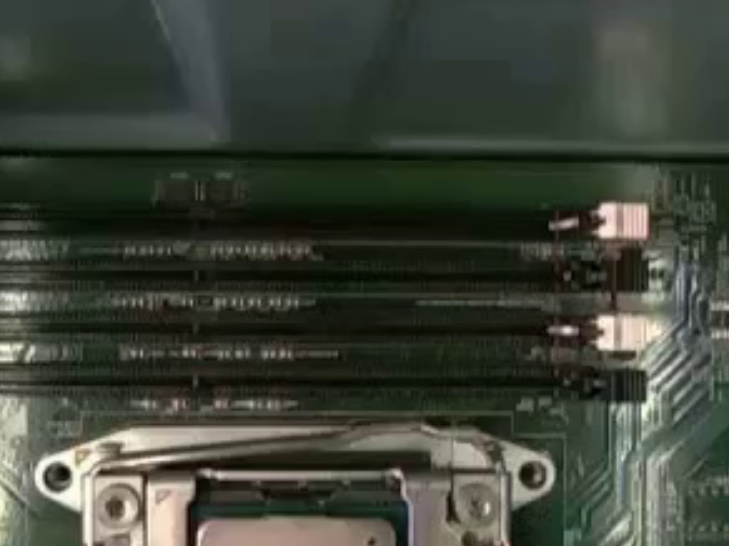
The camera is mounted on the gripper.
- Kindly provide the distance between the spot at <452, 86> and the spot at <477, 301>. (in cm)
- Around 6.4 cm, point to point.
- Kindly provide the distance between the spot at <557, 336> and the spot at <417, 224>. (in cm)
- Around 3.5 cm, point to point.
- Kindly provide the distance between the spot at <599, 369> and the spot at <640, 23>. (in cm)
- Around 9.0 cm, point to point.
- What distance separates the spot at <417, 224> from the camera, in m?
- Looks like 0.199 m.
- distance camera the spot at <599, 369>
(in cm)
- 19.0 cm or so.
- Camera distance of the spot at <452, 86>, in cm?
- 14.5 cm, roughly.
